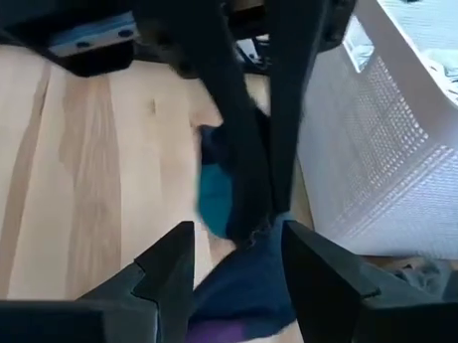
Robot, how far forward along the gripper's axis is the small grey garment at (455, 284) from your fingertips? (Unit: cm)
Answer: ~18.9 centimeters.
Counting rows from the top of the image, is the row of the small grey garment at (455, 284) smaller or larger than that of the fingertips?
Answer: Larger.
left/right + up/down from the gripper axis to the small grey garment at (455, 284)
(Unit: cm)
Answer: 26.1 centimeters to the right / 17.1 centimeters down.
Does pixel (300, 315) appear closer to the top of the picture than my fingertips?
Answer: No.
